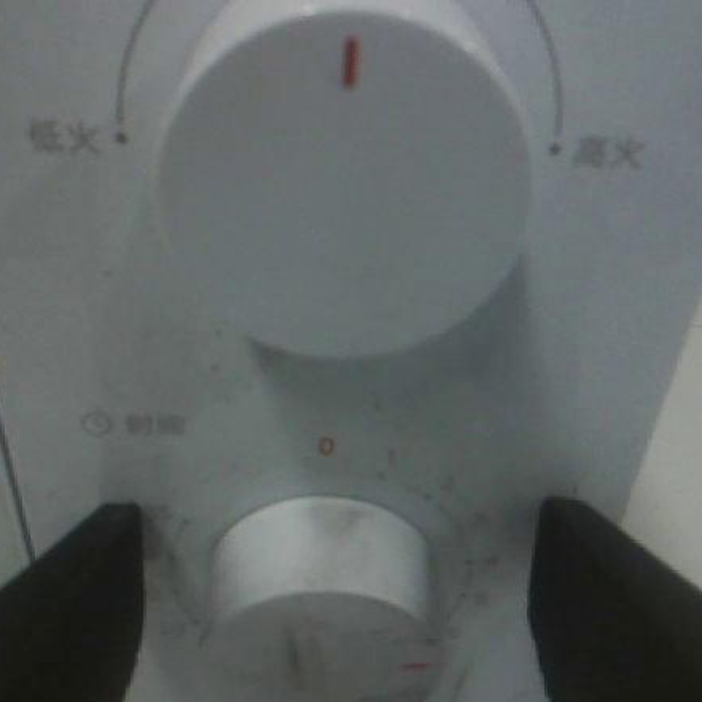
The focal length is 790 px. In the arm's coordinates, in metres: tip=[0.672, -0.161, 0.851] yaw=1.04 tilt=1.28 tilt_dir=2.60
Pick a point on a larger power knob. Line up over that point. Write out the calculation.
Larger power knob: pixel (346, 177)
Going straight down, the gripper lands at: (338, 557)
Offset right in the picture ≈ -0.004 m
Offset up in the picture ≈ -0.005 m (measured in the arm's xy plane; from this camera angle, the point appears above the landing spot)
Picture right, in the arm's axes = (cos(yaw), sin(yaw)) = (cos(1.04), sin(1.04)) = (0.506, 0.862)
Picture up, in the arm's axes = (-sin(yaw), cos(yaw)) = (-0.862, 0.506)
Move = offset right × picture right + offset up × picture up = -0.004 × (0.506, 0.862) + (-0.005) × (-0.862, 0.506) = (0.002, -0.006) m
Goal = tip + move = (0.672, -0.161) + (0.002, -0.006) = (0.674, -0.167) m
Length of the move = √(0.002² + (-0.006)²) = 0.006 m
Lined up before the move (within 0.02 m)? 0.006 < 0.02, so yes
